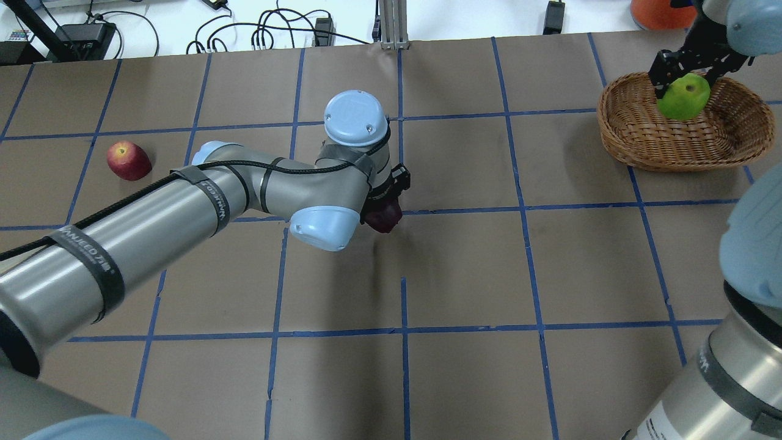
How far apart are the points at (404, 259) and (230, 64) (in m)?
0.690
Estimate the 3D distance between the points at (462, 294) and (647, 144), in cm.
51.1
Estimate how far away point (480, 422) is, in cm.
71.5
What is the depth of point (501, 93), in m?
0.994
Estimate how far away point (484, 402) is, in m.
0.729
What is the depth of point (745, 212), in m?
0.316
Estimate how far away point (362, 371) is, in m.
0.762
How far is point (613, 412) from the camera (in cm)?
71.3
